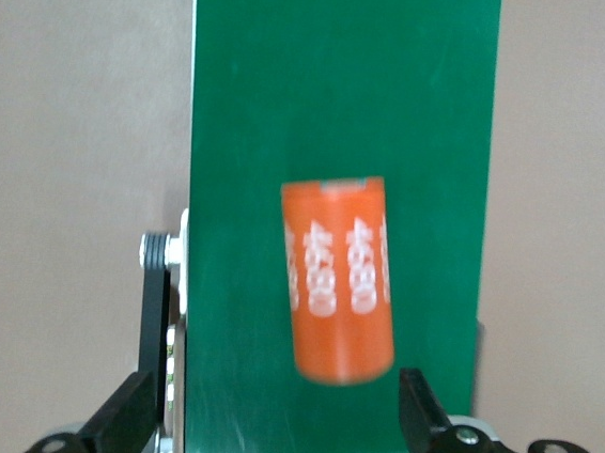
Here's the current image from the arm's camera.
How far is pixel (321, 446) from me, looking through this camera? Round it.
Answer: 8 in.
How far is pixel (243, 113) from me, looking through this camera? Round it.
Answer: 8 in.
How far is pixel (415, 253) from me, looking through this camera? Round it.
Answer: 8 in.
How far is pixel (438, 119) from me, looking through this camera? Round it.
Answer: 8 in.
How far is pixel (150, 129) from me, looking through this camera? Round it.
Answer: 10 in.
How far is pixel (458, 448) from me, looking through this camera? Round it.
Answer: 4 in.
